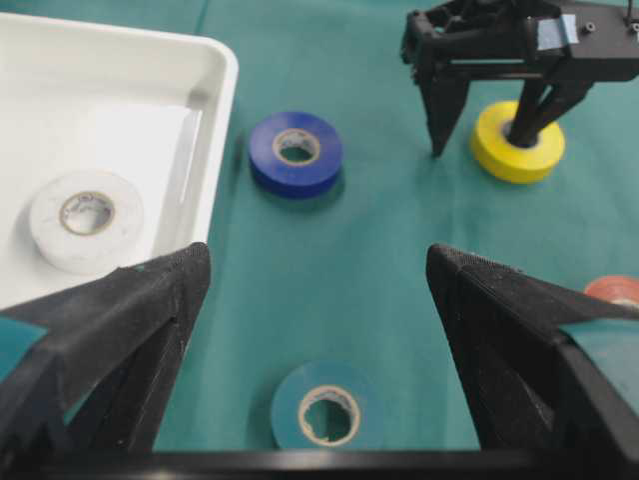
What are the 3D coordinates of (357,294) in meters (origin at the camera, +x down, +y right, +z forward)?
(0.042, 0.034, 0.454)

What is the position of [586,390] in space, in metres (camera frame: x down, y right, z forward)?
(0.021, 0.038, 0.087)

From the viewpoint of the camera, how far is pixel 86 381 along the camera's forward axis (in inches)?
3.95

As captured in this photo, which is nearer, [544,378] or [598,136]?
[544,378]

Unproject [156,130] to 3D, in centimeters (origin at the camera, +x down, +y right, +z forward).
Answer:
(-8.4, -12.4, 51.0)

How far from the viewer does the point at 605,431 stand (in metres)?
0.09

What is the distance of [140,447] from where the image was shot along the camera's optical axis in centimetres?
12.5

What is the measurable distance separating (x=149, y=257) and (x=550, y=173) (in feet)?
1.09

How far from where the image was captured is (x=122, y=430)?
0.411ft

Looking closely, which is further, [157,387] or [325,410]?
[325,410]

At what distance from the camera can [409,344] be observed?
0.44 meters

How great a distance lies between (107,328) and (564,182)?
1.615 feet

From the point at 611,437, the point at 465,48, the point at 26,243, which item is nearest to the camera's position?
the point at 611,437

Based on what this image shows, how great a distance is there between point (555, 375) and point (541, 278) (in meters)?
0.41

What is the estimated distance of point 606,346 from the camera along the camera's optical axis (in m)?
0.09

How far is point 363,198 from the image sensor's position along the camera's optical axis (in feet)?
1.64

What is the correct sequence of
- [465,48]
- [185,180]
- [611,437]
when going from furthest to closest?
[185,180] → [465,48] → [611,437]

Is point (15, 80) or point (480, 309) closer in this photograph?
point (480, 309)

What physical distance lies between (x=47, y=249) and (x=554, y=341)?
0.39 m

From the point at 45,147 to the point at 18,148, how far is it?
0.02 metres

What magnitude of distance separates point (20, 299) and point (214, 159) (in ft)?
0.53

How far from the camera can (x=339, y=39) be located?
589 mm

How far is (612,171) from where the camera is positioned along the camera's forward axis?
0.54 meters
